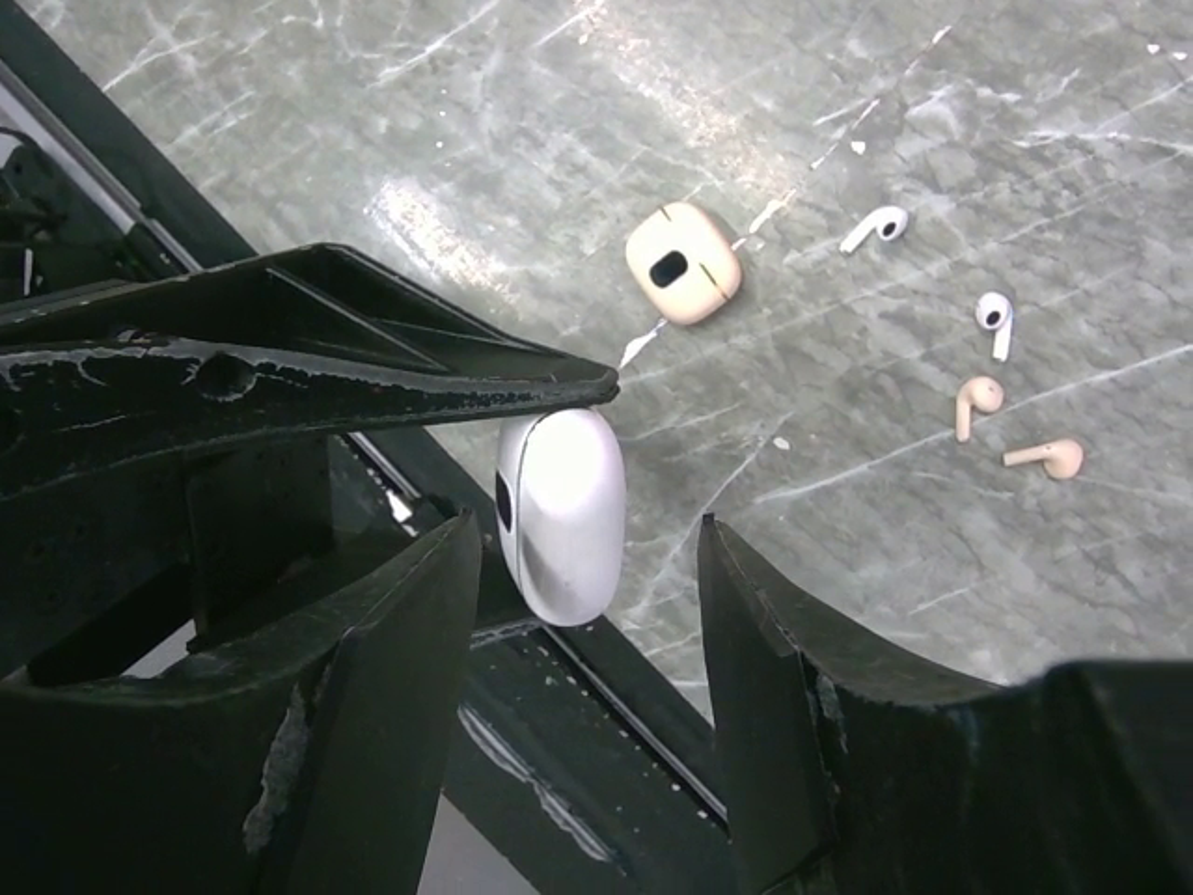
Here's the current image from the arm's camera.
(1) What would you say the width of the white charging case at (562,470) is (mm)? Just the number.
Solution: 29
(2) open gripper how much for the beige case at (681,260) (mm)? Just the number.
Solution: 42
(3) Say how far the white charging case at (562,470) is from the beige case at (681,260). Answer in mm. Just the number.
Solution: 206
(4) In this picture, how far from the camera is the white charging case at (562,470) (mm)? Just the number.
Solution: 159
